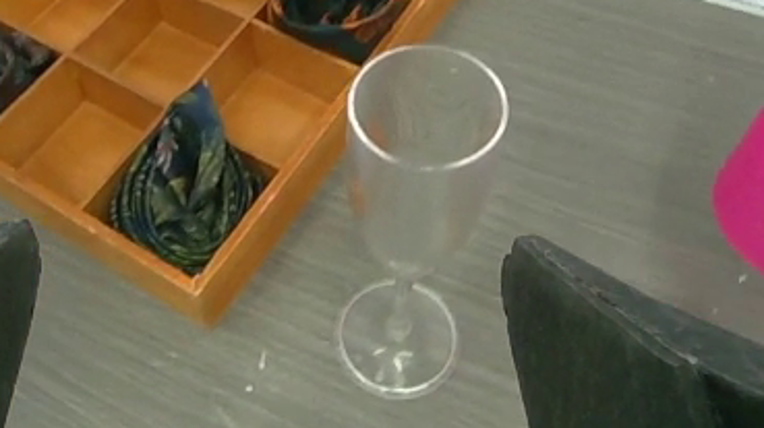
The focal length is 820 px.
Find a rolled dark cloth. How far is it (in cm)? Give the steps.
Position in the image: (181, 185)
Edge pixels: (145, 247), (226, 133)
Span in the image = √((226 − 145)² + (247 − 133)²) = 140 px
Physical span ≈ 7.6 cm
Distance from the camera = focal length × physical span ÷ span in the image = 820 × 7.6 ÷ 140 = 44.5 cm
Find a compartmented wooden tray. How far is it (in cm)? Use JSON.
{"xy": [158, 38], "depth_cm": 57.8}
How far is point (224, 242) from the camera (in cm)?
43.2
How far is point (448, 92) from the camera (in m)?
0.292
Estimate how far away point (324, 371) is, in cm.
43.8
